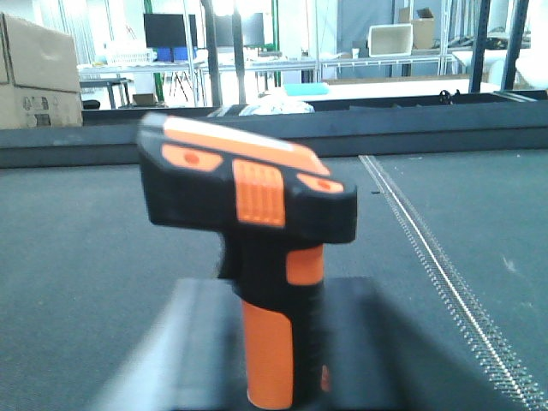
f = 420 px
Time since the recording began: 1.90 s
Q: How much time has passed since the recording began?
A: 1.90 s have passed since the recording began.
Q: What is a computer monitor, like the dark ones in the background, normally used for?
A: It is normally used for displaying images and text from a computer.
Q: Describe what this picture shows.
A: A black and orange handheld device stands upright on a dark surface, with a box, shelving and a bright workspace behind it.
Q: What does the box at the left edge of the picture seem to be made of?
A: Brown cardboard
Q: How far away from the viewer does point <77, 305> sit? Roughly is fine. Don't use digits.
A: thirty-nine centimetres
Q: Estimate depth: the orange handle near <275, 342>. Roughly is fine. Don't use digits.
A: eighteen centimetres
